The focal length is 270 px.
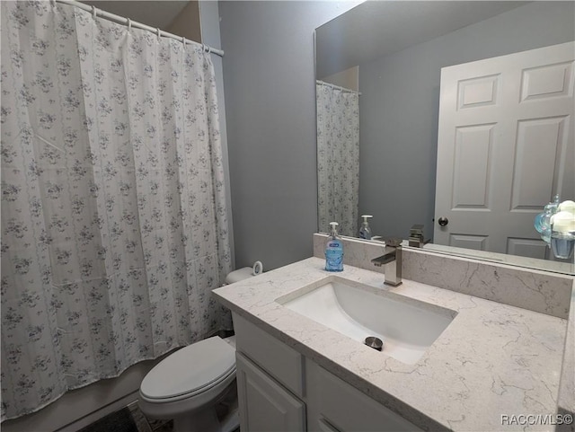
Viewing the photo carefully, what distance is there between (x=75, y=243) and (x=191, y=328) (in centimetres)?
79

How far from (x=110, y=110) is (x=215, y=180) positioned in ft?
2.08

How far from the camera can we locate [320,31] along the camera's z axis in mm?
1204

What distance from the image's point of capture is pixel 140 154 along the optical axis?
141cm

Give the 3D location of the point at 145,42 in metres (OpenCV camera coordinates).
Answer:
(-0.72, -0.88, 1.38)

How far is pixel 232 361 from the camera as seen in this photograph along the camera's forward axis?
50.1 inches

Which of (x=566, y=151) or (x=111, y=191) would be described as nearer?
(x=566, y=151)

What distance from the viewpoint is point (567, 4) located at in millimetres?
702

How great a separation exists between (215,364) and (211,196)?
0.94 m

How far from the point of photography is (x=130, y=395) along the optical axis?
155 centimetres

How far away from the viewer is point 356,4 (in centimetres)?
108

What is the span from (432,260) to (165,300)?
4.51 feet

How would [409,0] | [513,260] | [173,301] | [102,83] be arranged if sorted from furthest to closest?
1. [173,301]
2. [102,83]
3. [409,0]
4. [513,260]

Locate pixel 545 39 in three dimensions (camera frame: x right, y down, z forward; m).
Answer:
(0.69, -0.47, 0.73)

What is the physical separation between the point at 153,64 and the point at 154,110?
0.76 ft

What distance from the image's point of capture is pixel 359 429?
1.93 feet

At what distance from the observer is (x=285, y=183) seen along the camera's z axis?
1.48 m

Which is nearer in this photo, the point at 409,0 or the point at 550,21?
the point at 550,21

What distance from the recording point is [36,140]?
3.87 feet

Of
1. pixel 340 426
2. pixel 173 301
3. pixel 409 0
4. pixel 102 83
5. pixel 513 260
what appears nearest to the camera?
pixel 340 426

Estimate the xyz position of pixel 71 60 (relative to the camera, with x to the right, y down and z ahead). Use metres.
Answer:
(-0.97, -0.69, 1.22)

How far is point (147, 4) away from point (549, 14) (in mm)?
2064
